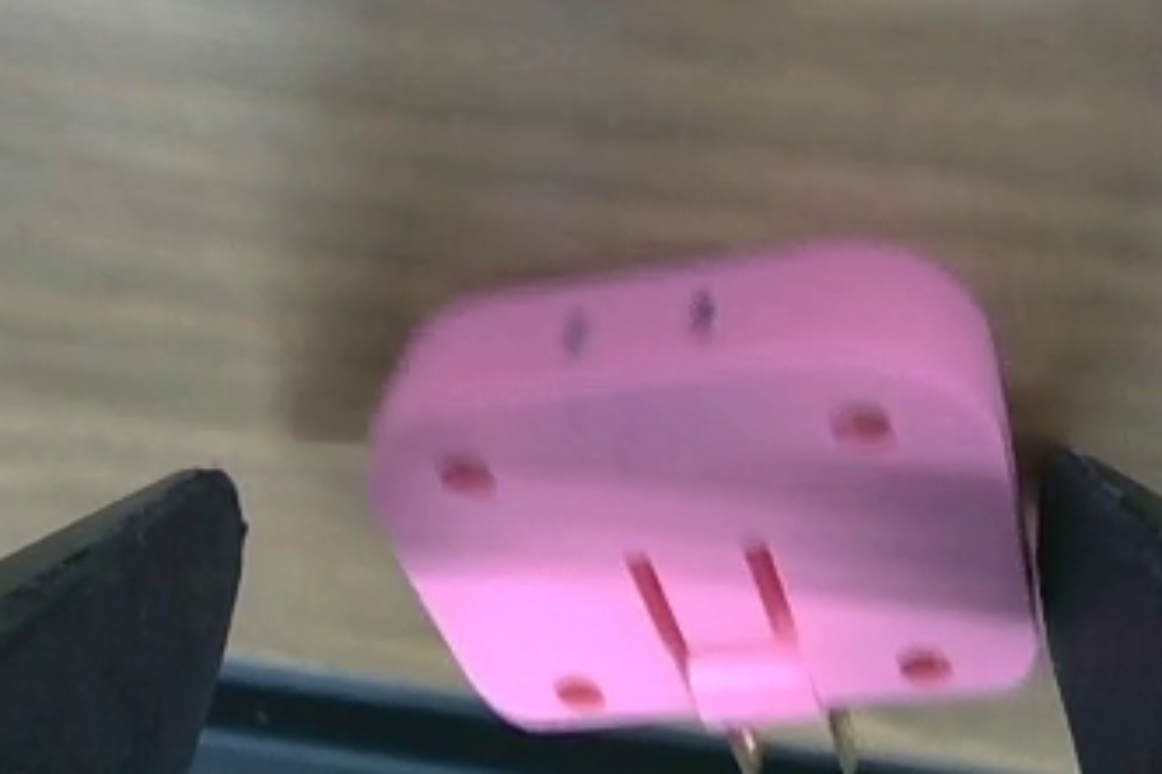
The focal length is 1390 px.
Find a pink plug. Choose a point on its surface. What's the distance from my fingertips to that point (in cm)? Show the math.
Where the fingertips would meet: at (633, 494), depth ~ 14.9 cm
Pink plug: at (712, 495), depth ~ 13.7 cm
Ahead = object depth - fingertip depth = 13.7 - 14.9 = -1.2 cm
Right of the fingertips ~ 0.8 cm
Down from the fingertips ~ -0.1 cm
Straight-line distance = sqrt(ahead**2 + right**2 + down**2) = sqrt((-1.2)**2 + 0.8**2 + (-0.1)**2) = 1.4 cm
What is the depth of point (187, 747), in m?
0.136
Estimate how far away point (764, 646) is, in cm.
15.3
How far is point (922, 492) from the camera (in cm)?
13.5
